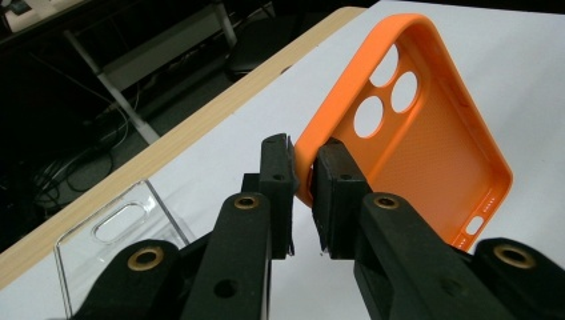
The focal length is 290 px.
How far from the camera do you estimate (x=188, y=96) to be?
69.20 inches

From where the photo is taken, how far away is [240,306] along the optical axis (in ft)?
0.146

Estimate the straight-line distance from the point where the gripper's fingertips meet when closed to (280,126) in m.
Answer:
0.296

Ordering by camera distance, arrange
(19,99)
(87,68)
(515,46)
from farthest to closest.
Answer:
(87,68), (19,99), (515,46)

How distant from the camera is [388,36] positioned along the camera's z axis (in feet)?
0.284

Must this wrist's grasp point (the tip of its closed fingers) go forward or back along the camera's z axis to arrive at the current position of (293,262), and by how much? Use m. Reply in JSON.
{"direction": "forward", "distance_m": 0.161}

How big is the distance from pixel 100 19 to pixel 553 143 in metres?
1.706

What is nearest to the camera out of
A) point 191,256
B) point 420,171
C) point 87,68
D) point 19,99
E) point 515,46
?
point 191,256

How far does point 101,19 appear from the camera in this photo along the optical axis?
137.7cm

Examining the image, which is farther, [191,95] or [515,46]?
[191,95]

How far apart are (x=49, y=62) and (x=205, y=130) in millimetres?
1430

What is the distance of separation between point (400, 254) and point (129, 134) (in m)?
1.840

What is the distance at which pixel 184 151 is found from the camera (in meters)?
0.421

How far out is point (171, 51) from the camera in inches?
63.06

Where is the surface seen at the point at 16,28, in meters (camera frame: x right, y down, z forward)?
(-0.887, -0.439, 0.962)

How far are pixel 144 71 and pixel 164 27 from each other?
32.9cm

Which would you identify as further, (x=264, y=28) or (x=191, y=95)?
(x=191, y=95)

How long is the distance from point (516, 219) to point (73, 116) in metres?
1.749

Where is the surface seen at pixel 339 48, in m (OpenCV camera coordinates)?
(0.098, -0.191, 0.495)

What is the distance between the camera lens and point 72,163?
159.4 cm

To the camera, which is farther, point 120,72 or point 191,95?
point 191,95

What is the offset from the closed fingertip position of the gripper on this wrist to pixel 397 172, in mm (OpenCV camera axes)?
(42, 4, 19)

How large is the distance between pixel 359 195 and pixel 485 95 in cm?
36.9

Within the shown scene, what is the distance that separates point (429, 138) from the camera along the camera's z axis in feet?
0.419

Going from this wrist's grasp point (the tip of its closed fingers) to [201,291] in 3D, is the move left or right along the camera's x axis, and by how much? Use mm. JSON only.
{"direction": "left", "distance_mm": 23}

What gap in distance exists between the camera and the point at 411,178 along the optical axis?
0.451ft

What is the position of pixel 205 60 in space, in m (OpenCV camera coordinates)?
(-0.532, -0.694, 2.015)
